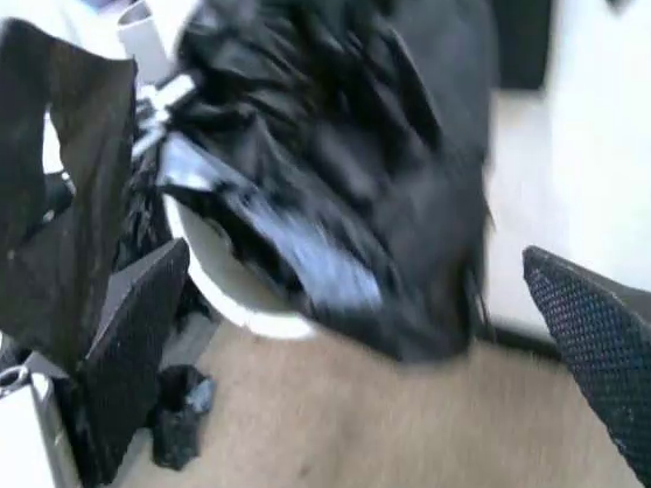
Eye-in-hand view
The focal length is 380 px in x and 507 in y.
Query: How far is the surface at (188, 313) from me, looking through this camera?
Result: Maybe 0.965m.
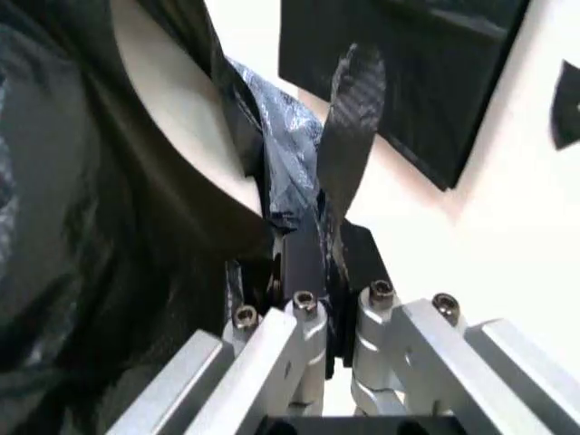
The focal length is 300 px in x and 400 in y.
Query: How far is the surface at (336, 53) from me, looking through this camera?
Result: Maybe 0.378m.
